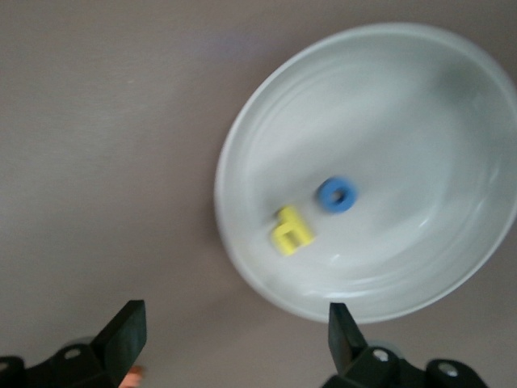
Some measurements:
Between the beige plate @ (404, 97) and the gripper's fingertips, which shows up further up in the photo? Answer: the beige plate @ (404, 97)
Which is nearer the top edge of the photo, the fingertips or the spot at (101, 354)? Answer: the fingertips
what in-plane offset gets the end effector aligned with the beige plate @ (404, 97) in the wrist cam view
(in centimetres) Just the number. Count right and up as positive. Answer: 10.2, 11.7
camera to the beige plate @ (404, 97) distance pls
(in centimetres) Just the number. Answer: 19.7
